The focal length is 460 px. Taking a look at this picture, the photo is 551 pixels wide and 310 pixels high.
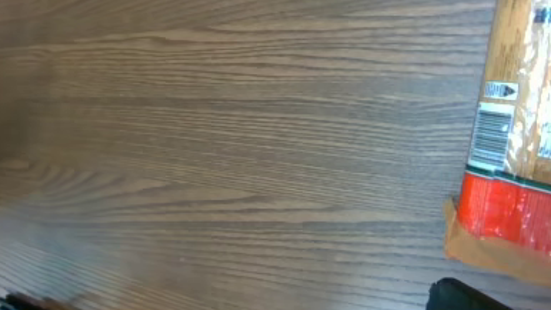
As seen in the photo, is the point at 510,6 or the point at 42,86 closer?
the point at 510,6

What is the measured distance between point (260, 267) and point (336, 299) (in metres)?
0.075

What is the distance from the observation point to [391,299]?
1.302ft

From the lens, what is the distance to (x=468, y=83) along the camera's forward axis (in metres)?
0.360

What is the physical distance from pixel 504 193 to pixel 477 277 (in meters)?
0.080

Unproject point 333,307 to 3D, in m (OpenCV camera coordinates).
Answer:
(0.048, 0.132, 0.420)

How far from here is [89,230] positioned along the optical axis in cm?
55.9

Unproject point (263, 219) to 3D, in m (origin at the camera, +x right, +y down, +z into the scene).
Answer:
(-0.013, 0.060, 0.446)

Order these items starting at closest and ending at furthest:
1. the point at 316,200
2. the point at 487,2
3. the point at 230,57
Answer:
the point at 487,2 → the point at 316,200 → the point at 230,57

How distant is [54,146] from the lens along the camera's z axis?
57.9cm

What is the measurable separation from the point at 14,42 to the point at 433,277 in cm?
59.6

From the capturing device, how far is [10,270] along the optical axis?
2.115ft

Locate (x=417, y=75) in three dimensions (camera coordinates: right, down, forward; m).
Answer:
(0.108, -0.063, 0.375)

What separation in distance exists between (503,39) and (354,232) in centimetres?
18.4

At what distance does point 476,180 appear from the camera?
0.335m

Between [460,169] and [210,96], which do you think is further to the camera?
[210,96]

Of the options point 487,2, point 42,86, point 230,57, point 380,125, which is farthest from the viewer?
point 42,86

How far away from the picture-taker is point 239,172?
0.453 metres

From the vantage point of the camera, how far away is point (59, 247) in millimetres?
588

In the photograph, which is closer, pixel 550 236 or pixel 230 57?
pixel 550 236

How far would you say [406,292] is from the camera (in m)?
0.392

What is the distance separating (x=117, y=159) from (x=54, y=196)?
0.433ft

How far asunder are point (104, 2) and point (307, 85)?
27.9cm
